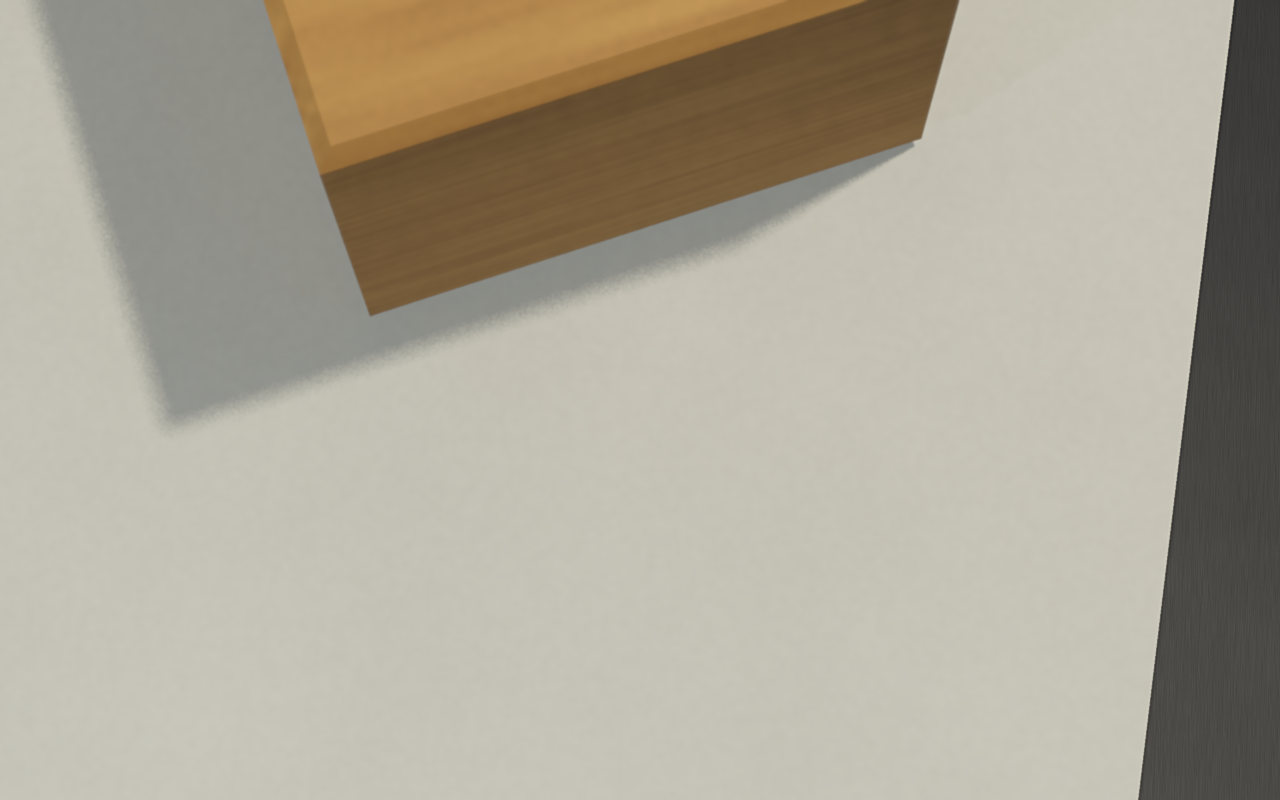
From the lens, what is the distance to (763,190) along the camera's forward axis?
0.831 ft

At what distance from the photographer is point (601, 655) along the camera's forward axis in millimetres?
247

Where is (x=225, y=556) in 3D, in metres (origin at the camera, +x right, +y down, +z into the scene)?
(-0.029, 0.011, 0.248)

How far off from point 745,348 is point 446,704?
32 millimetres

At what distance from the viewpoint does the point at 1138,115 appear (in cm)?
25.4

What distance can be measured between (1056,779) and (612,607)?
3.3 centimetres

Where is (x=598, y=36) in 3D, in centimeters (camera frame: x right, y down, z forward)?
(-0.2, -2.2, 21.3)

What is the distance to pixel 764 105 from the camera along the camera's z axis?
23.0cm

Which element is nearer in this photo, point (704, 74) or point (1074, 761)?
point (704, 74)

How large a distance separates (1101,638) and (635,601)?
0.032 metres

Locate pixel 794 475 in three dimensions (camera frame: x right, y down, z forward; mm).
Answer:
(11, 5, 249)

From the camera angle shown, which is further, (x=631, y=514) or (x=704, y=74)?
(x=631, y=514)

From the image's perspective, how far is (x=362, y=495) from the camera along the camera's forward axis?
249 mm

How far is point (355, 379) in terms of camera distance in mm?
251

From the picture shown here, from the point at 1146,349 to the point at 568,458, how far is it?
41 millimetres

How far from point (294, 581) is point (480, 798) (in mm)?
20

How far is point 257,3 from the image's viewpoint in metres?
0.256

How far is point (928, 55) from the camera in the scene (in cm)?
23.2

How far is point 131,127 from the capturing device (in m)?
0.254

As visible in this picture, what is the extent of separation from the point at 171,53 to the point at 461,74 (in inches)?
1.92
